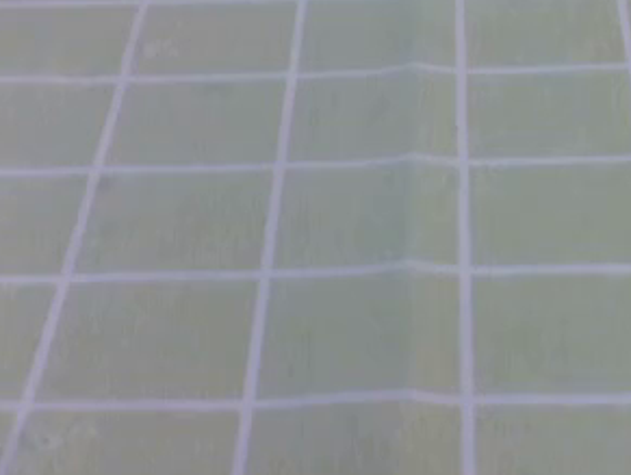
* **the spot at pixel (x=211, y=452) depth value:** 11 in
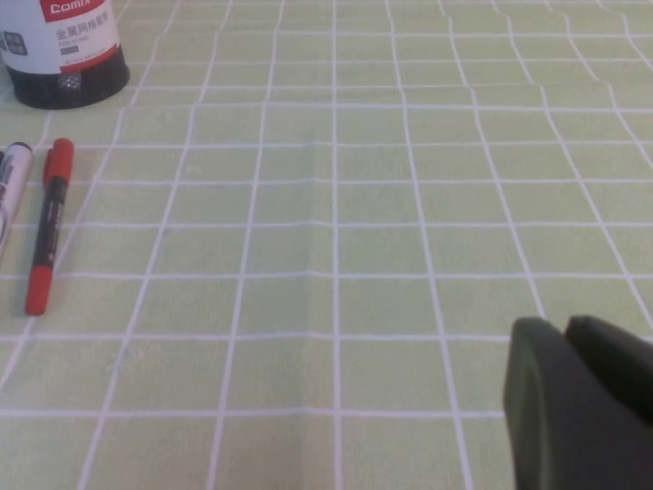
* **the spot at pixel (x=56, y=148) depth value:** 15 in
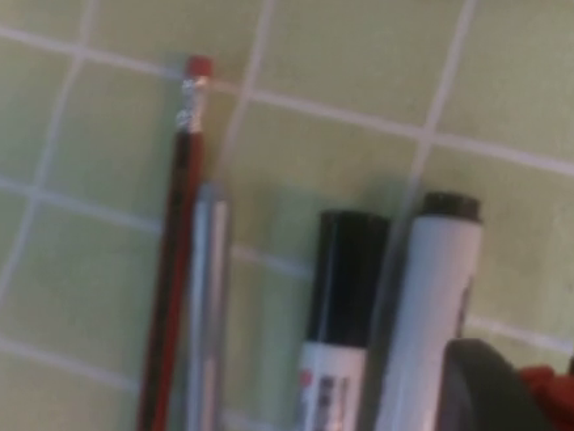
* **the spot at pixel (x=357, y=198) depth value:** 8 in
